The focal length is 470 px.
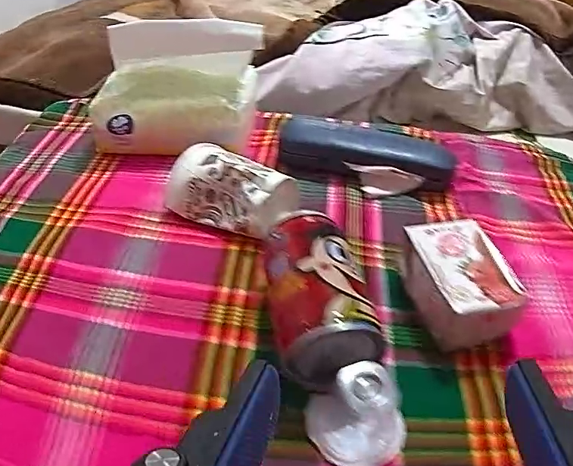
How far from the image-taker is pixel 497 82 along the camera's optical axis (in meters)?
0.695

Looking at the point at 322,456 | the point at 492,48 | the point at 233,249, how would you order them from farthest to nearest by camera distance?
1. the point at 492,48
2. the point at 233,249
3. the point at 322,456

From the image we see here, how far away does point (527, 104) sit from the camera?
2.321ft

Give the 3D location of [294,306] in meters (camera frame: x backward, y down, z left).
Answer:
(-0.209, 0.033, -0.003)

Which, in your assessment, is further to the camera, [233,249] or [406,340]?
[233,249]

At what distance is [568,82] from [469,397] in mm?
744

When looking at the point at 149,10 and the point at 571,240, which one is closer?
the point at 571,240

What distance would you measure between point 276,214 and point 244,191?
2.7 centimetres

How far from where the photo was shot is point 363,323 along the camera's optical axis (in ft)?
0.647

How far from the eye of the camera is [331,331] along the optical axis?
19.4 centimetres

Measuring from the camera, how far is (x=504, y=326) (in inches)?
9.34

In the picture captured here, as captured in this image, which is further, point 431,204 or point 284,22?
point 284,22

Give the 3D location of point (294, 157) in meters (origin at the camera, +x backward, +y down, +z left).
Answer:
(-0.370, -0.059, -0.006)

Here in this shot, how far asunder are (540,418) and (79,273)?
26.9 centimetres

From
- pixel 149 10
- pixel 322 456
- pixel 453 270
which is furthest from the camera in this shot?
pixel 149 10

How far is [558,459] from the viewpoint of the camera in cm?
6.8

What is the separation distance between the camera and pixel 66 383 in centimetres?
21.7

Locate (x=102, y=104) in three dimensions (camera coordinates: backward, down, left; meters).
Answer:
(-0.352, -0.102, 0.154)

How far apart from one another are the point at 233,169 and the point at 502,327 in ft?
0.631

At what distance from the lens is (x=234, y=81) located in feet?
1.209

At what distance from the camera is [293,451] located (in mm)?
198

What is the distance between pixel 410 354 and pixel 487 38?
2.269ft

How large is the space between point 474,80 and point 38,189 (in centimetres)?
62.2
